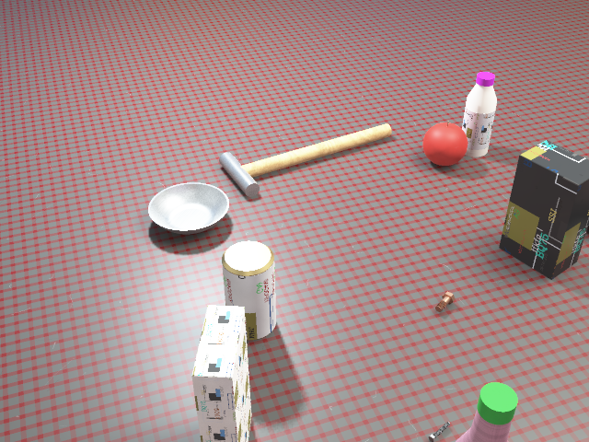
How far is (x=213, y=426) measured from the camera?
71.1 cm

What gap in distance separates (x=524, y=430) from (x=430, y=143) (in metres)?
0.558

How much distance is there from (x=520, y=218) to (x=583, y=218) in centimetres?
8.4

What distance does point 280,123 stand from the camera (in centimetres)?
139.4

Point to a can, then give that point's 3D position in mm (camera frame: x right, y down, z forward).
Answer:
(251, 285), at (-53, 80, 881)

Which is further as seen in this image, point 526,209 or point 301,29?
point 301,29

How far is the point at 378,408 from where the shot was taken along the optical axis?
857 millimetres

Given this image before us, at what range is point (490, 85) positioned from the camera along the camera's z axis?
48.14 inches

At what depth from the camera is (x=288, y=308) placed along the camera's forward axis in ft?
3.255

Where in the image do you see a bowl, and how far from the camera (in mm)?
(189,207), 1172 mm

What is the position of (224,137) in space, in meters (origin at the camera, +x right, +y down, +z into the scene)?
(-0.134, -0.158, 1.354)

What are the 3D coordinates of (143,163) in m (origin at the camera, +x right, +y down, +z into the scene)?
(-0.273, -0.104, 1.285)

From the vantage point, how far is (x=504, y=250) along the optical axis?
3.556ft

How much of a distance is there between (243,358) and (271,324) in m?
0.197

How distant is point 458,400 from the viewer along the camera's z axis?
86.6cm

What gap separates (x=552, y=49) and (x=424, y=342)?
1.008 metres

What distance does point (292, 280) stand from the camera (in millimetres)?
1037

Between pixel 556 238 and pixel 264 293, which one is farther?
pixel 556 238

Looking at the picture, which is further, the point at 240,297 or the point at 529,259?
the point at 529,259
